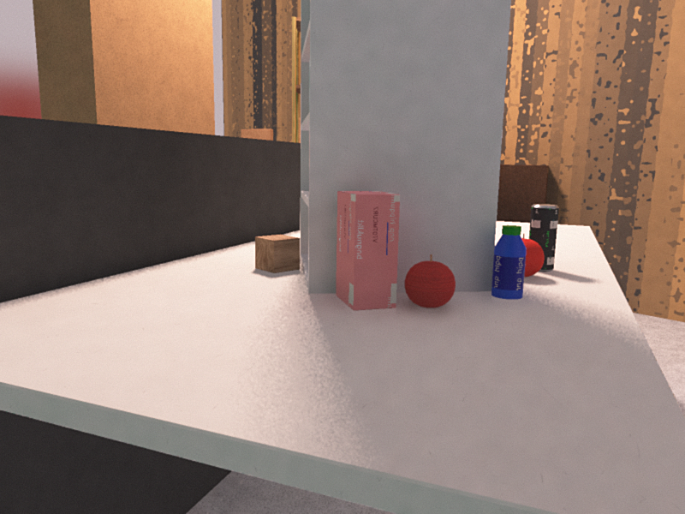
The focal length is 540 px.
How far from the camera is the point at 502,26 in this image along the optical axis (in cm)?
83.7

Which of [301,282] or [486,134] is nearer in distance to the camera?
[486,134]

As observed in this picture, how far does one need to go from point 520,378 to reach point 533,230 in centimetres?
61.2

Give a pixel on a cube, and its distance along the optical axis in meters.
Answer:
[277,253], 1.028 meters

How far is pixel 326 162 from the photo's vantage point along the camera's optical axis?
84.0cm

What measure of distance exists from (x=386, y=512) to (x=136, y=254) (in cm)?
84.6

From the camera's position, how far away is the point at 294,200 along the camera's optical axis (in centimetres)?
169.0

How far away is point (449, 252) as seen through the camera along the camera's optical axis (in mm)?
890

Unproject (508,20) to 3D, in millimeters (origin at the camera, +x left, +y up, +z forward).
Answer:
(-258, 368, 836)

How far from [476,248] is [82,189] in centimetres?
68.3

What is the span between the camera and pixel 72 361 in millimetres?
566

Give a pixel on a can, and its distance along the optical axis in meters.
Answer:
(545, 231), 1.074 meters

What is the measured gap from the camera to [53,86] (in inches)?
69.26

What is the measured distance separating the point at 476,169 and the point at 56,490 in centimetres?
90.2

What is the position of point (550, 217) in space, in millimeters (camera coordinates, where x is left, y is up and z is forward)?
(-414, 79, 1068)

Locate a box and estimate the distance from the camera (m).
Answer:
[367,248], 0.768 m

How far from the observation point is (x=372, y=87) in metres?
0.829

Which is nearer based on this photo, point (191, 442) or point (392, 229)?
point (191, 442)

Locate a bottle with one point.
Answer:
(509, 264)

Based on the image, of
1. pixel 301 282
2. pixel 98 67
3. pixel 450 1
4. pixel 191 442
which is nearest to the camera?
pixel 191 442

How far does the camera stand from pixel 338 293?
848 millimetres
